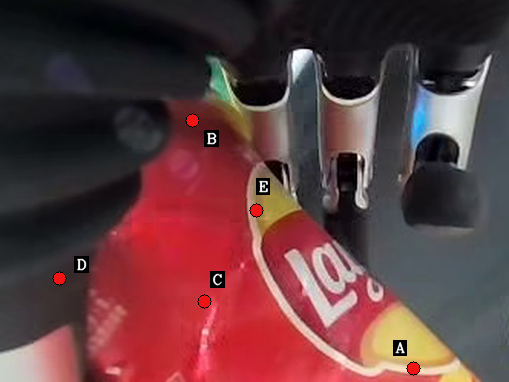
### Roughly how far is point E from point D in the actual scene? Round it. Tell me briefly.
Around 0.05 metres, point to point.

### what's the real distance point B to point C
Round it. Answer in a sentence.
I get 0.04 metres.

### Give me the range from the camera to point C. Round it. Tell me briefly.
0.10 metres, roughly.

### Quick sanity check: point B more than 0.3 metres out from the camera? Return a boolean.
false

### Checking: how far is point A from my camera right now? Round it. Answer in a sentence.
The depth is 0.09 metres.

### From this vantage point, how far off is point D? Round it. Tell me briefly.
Somewhere near 0.07 metres.

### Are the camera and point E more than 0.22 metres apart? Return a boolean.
false

